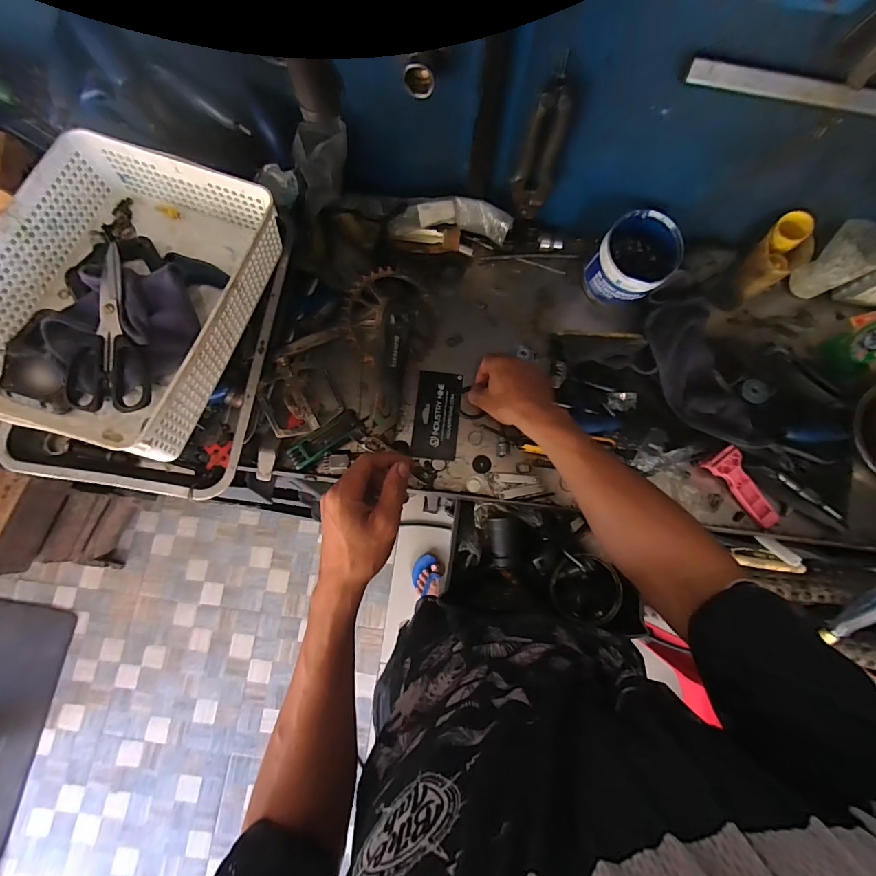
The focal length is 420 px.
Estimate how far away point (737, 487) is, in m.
0.551
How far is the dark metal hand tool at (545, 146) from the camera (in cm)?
50.6
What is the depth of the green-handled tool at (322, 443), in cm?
56.8
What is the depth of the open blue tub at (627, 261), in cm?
59.6
